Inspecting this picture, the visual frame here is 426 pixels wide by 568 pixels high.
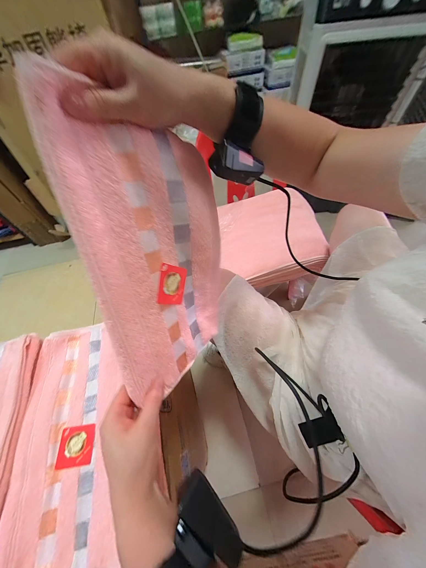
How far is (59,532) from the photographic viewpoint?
0.833ft

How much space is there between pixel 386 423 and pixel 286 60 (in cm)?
209.9

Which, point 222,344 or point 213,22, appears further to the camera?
point 213,22

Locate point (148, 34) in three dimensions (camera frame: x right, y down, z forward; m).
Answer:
(-0.425, -1.644, 1.290)

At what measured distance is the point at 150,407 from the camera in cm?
22.9

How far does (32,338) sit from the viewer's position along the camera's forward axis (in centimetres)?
37.1

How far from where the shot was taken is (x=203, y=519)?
18.0 cm

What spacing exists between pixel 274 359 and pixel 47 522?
392mm

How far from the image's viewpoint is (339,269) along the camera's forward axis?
543 millimetres

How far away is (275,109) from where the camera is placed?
23.0cm

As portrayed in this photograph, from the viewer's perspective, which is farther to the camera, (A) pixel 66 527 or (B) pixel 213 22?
(B) pixel 213 22

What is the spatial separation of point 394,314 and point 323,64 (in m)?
1.070

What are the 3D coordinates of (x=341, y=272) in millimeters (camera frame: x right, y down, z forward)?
(350, -32, 532)

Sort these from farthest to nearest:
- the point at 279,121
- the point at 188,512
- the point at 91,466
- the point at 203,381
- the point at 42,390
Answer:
the point at 203,381 > the point at 42,390 > the point at 91,466 > the point at 279,121 > the point at 188,512

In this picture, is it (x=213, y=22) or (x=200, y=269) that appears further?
(x=213, y=22)

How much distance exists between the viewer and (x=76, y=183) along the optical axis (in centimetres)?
16.8

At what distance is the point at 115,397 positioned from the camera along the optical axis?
23.3 centimetres

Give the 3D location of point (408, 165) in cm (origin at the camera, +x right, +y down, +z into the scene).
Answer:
(19.6, -11.9, 19.6)

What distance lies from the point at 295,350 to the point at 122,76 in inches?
17.33

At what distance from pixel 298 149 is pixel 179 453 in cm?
55.7

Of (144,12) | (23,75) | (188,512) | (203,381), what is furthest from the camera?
(144,12)

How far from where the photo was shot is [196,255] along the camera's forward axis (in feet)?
0.895

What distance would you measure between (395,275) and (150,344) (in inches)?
10.86
